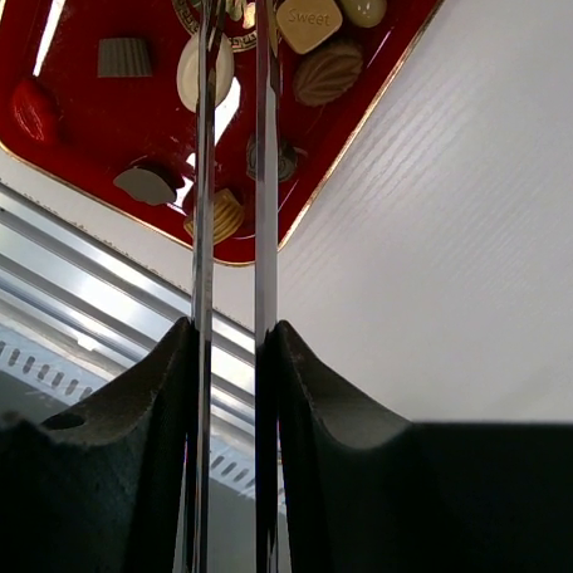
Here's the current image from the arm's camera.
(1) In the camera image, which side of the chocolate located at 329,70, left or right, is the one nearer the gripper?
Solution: left
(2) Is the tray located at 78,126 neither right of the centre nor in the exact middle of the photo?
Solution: yes
